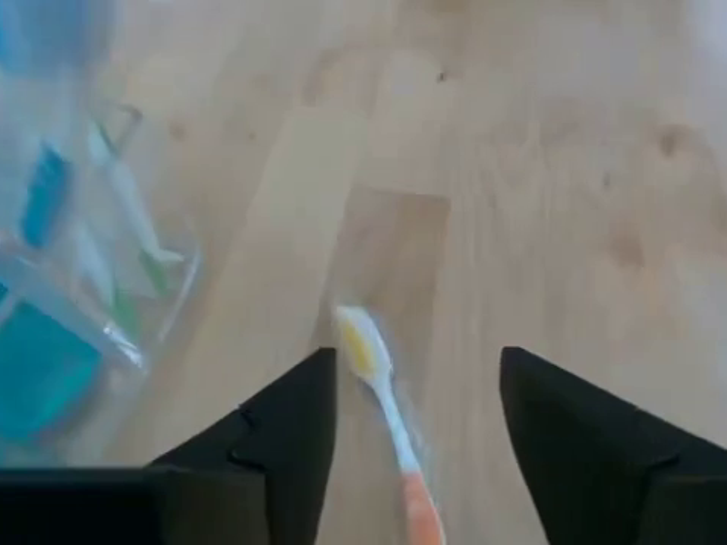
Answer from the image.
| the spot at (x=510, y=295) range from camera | 0.213 m |
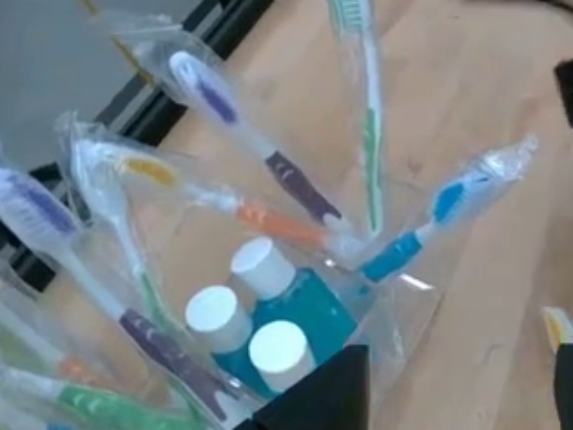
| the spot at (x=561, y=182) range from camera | 0.356 m |
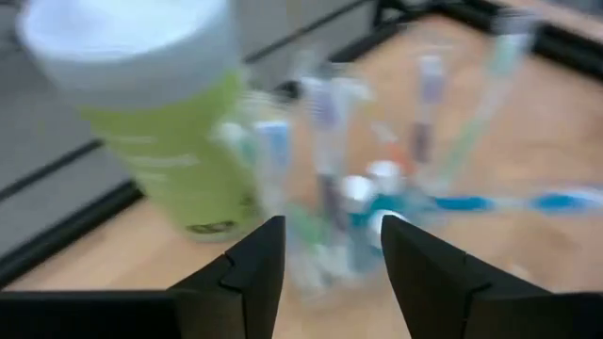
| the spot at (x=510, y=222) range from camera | 0.312 m |
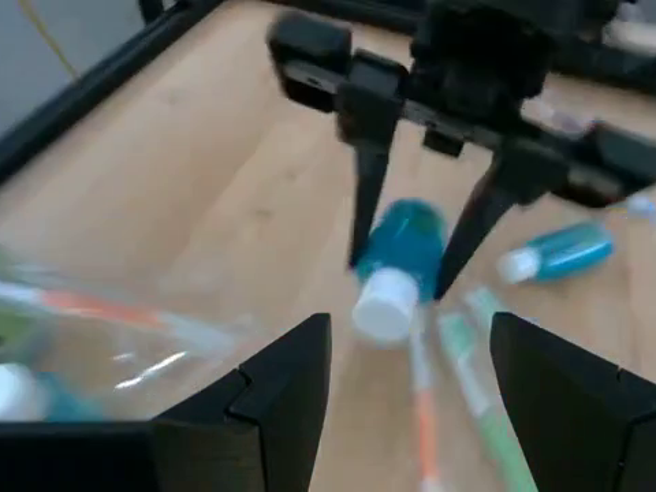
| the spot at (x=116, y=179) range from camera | 0.374 m |
